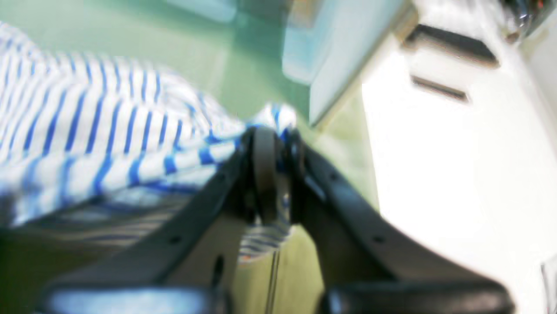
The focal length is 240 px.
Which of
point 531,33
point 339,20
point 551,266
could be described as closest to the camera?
point 339,20

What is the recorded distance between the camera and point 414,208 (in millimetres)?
410

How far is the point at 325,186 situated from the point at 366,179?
1.047ft

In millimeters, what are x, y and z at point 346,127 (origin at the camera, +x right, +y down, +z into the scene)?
(116, -51, 414)

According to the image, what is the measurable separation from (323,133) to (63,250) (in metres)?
0.36

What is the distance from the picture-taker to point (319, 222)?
0.08m

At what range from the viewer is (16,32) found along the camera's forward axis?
321mm

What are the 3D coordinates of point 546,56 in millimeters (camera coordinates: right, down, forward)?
(1031, -389, 897)

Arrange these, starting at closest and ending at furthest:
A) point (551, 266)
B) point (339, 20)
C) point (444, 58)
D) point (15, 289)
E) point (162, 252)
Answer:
point (162, 252), point (15, 289), point (339, 20), point (551, 266), point (444, 58)

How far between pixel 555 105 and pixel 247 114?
1159 millimetres

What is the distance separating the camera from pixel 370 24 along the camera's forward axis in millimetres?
279

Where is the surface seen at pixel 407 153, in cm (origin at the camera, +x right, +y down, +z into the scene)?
(24.8, -0.7, 46.3)

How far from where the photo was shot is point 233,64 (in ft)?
1.36

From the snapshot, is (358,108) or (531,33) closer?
(358,108)

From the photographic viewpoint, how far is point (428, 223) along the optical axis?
0.41m

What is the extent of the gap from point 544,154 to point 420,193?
55.9 centimetres

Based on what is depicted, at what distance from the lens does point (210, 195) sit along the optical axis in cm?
7.6

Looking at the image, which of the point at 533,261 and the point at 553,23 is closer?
the point at 533,261

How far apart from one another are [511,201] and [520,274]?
16.0cm

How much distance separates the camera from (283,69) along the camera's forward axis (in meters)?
0.44

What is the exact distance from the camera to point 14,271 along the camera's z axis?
22.6 centimetres

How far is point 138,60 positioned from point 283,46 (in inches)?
10.07

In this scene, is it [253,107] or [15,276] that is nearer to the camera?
[15,276]
